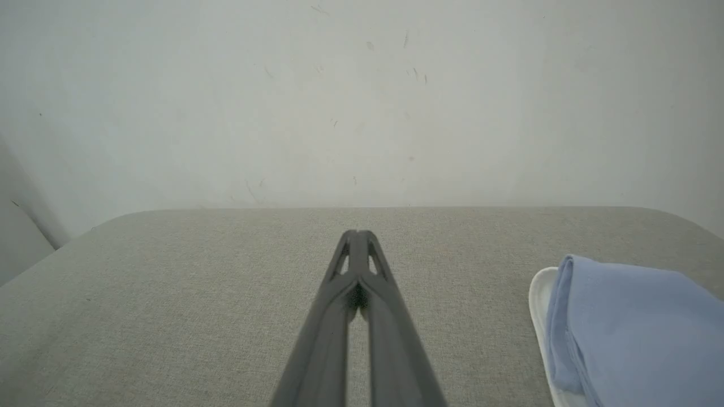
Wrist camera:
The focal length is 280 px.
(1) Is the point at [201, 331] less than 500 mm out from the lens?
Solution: Yes
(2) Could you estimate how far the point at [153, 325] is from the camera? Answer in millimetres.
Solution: 284
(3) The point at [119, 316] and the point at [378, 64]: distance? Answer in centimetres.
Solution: 53.0
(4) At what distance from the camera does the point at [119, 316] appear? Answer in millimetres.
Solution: 299
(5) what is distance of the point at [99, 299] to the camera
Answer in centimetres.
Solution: 32.6
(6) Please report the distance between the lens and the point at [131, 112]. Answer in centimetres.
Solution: 63.9
